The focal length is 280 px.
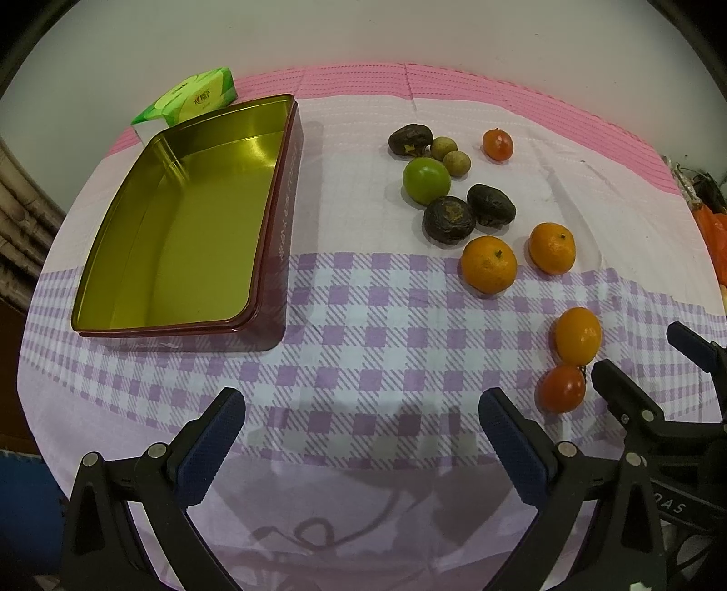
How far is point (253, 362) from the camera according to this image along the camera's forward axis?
6.48 inches

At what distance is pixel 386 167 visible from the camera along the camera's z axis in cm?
22.5

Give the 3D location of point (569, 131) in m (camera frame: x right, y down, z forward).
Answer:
(0.322, -0.276, 0.275)

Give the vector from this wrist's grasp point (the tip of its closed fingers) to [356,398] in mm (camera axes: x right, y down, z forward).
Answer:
(-2, 16, 25)

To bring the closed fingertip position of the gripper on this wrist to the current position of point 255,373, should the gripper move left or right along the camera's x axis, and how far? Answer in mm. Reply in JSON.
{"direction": "left", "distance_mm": 65}

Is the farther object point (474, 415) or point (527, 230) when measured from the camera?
point (527, 230)

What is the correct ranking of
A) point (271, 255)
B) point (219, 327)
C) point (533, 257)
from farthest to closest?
point (533, 257) → point (271, 255) → point (219, 327)

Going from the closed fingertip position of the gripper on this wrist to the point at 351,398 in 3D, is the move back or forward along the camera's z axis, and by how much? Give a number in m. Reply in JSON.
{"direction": "forward", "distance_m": 0.026}

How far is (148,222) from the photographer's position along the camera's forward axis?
212 millimetres

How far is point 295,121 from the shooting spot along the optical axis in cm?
19.5

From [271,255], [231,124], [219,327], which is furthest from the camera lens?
[231,124]

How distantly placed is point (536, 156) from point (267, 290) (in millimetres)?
311

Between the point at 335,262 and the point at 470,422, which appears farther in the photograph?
the point at 335,262

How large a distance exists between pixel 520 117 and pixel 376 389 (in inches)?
14.76

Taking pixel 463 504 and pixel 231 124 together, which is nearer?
pixel 463 504

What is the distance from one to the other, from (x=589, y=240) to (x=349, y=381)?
9.32 inches

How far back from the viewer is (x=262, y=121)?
0.227 m

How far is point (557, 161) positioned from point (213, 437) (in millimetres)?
386

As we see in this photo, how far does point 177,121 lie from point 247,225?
0.715ft

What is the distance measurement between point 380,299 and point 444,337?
4.6 centimetres

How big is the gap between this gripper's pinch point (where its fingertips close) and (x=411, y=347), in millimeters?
49

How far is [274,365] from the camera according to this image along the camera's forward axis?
0.164 metres

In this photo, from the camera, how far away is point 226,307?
0.178 meters

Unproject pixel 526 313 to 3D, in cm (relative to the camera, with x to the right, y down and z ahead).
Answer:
(11.6, 0.2, 17.3)

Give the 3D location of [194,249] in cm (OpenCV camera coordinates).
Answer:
(-13.7, -4.9, 19.7)

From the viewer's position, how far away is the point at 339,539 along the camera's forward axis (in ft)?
0.407

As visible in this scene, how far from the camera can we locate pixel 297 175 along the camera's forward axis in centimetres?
22.1
